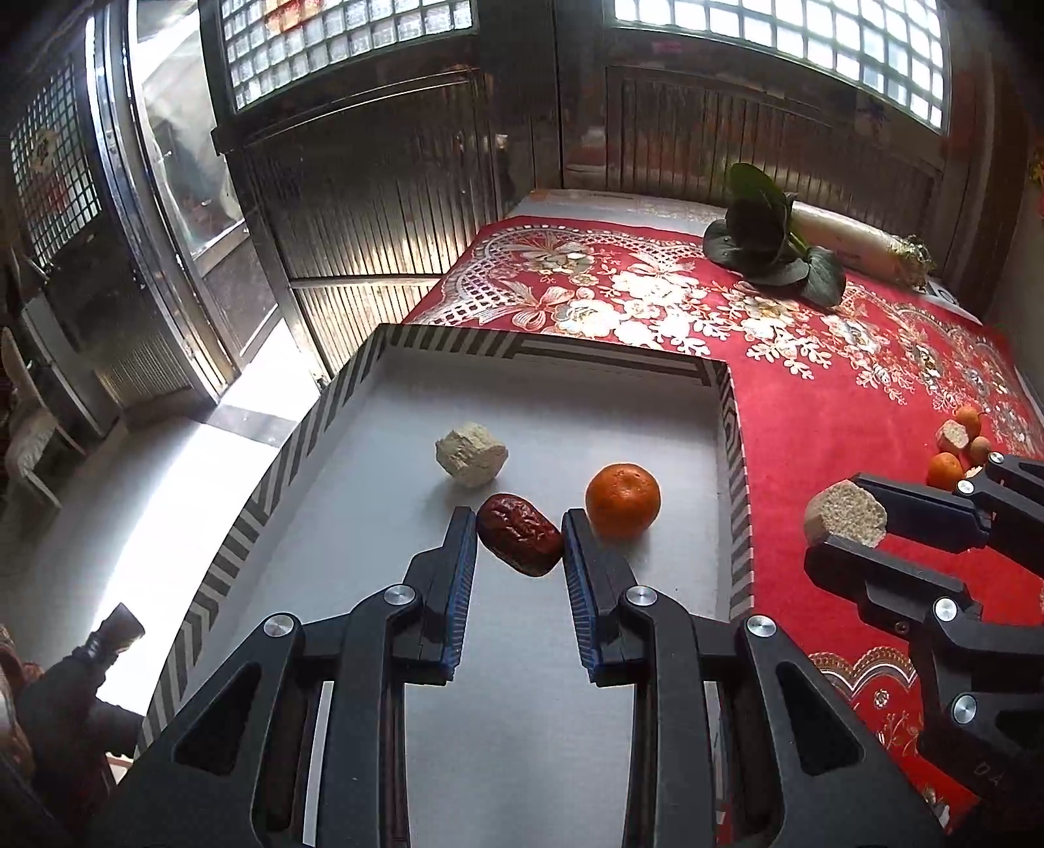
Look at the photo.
With the gripper opened to 1.5 cm, will the pale chunk @ (469,451) fit between the fingers? Reply YES or NO.

NO

Who's closer to the camera, the pale chunk @ (469,451) or the red floral cloth? Tell me briefly.

Looks like the pale chunk.

Can u tell how long the wrinkled red date is
In centimetres, please. Tell me briefly.

Around 2.7 cm long.

Ignore everything else; how wide is the wrinkled red date? In centimetres, please. Tell me briefly.

Close to 1.8 cm.

Tell me how far it is between the red floral cloth @ (853,390) and the tray @ (520,752). In centimetres, please. Answer in a sentence.

It comes to 32.5 cm.

